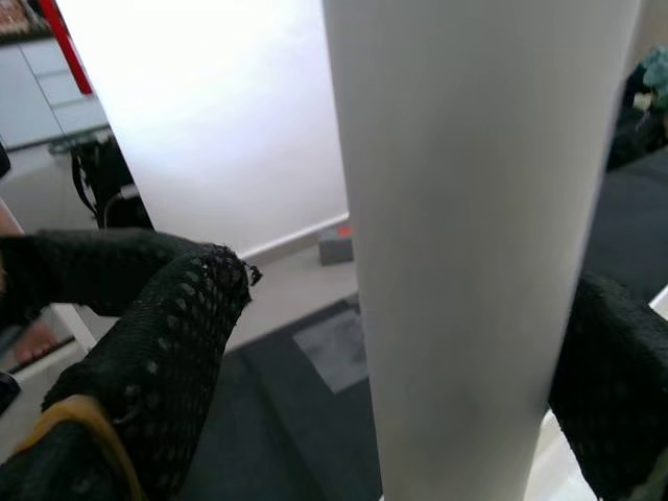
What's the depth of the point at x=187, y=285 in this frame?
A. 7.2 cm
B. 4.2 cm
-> A. 7.2 cm
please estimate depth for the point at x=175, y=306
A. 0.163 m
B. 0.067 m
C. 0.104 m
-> B. 0.067 m
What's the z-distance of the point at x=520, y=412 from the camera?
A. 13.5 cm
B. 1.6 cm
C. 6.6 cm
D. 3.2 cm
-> C. 6.6 cm
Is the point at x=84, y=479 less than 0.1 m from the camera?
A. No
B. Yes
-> B. Yes
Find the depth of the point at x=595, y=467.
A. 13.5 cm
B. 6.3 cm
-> B. 6.3 cm
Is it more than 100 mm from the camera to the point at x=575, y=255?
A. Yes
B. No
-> B. No
